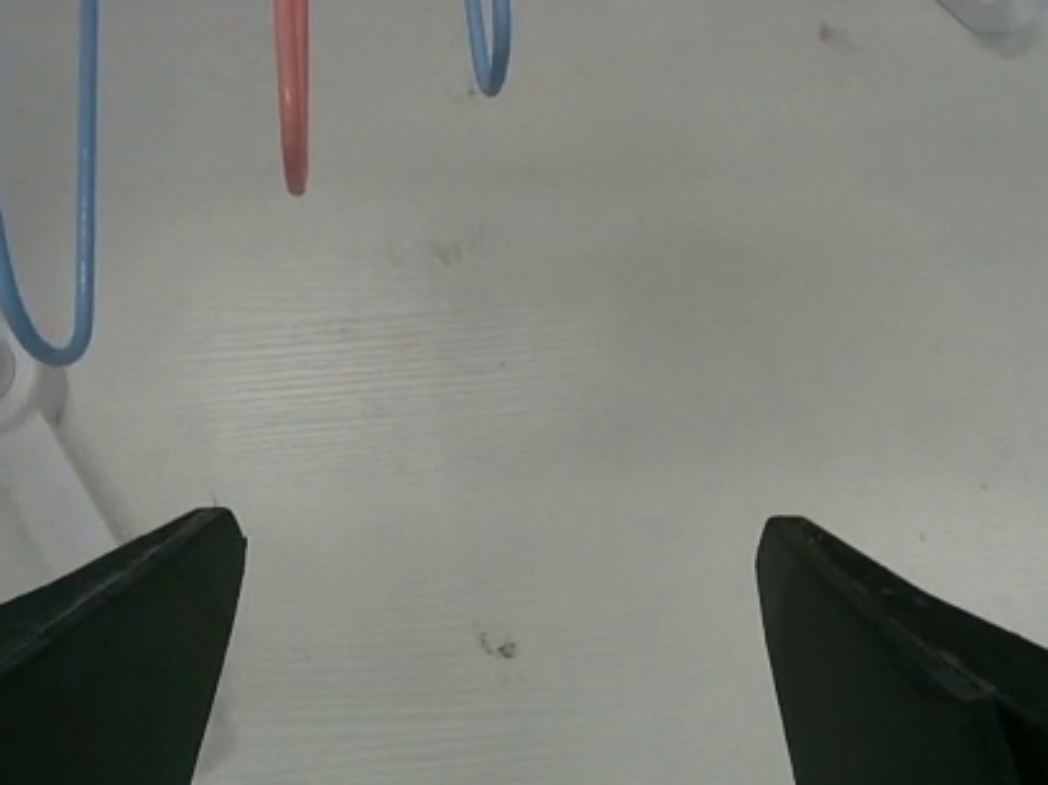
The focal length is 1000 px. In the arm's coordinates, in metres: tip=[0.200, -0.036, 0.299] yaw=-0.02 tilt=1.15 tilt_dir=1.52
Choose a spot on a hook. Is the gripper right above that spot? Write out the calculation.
Hook: at (85, 85)
Going straight down, the gripper lands at: (482, 633)
Error right in the image ~ -0.198 m
Error up in the image ~ 0.262 m
Image right, in the arm's axes = (cos(yaw), sin(yaw)) = (cos(-0.02), sin(-0.02)) = (1.000, -0.020)
Image up, in the arm's axes = (-sin(yaw), cos(yaw)) = (0.020, 1.000)
Move = error right * image right + error up * image up = -0.198 * (1.000, -0.020) + 0.262 * (0.020, 1.000) = (-0.193, 0.266) m
Goal = tip + move = (0.200, -0.036) + (-0.193, 0.266) = (0.007, 0.230) m
Distance to move = sqrt((-0.193)**2 + 0.266**2) = 0.329 m
Lined up (within 0.02 m)? 0.329 >= 0.02, so no
